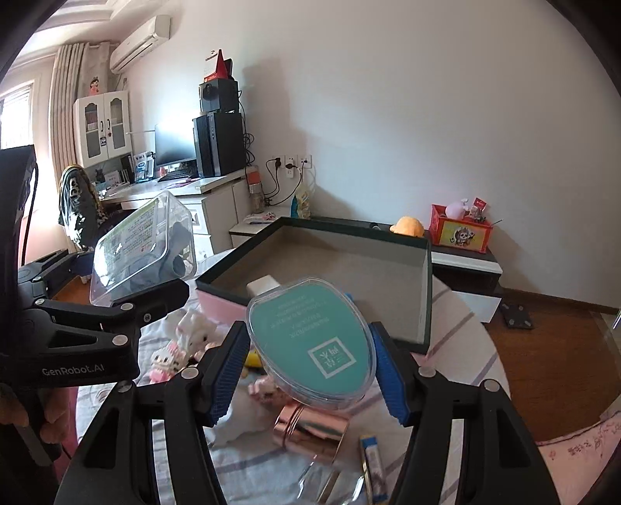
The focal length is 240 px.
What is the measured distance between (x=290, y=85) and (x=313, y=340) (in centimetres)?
150.3

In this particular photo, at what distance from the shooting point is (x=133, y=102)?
57.14 inches

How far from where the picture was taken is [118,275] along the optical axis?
0.120 m

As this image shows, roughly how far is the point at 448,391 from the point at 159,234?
160 millimetres

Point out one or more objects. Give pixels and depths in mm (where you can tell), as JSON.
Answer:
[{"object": "blue-edged bar", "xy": [373, 466], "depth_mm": 130}, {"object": "white block", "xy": [264, 286]}, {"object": "desk", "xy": [186, 190], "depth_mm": 1061}, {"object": "teal insert", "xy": [311, 338], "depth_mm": 106}, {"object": "striped tablecloth", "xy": [462, 342], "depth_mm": 242}, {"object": "rose-gold tin", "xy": [311, 429], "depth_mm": 148}]

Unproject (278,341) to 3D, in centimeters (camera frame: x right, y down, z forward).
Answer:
(-1.3, 3.5, 10.6)

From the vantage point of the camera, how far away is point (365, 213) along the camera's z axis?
1.397 m

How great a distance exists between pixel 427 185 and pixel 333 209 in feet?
1.948

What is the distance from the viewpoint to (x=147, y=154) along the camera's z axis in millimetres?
1664

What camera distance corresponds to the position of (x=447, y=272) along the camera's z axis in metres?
1.073

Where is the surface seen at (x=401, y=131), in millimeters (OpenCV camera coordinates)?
(524, -734, 1086)

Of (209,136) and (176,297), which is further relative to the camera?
(209,136)

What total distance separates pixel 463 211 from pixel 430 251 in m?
0.974

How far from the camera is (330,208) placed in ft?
4.771

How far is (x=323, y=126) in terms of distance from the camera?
1.208 meters

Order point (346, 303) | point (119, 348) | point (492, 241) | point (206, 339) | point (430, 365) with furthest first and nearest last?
point (492, 241), point (206, 339), point (430, 365), point (346, 303), point (119, 348)

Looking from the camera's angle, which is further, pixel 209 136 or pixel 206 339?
pixel 209 136

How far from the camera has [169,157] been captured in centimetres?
144.0
